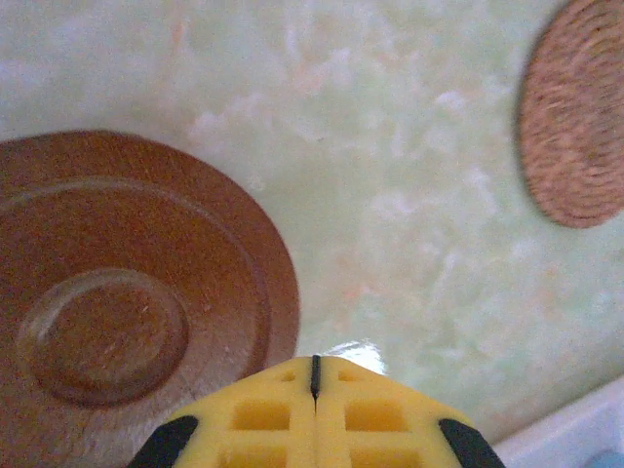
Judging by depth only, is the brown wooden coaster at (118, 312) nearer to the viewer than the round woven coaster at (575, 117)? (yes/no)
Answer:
yes
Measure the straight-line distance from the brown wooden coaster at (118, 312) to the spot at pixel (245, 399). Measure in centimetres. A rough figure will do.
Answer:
5 cm
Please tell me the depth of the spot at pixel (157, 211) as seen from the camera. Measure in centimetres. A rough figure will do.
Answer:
10 cm
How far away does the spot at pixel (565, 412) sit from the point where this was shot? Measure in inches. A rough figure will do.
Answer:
8 in
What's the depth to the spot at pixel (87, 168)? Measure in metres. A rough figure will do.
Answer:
0.09 m
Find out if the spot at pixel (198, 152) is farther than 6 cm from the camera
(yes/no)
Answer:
yes
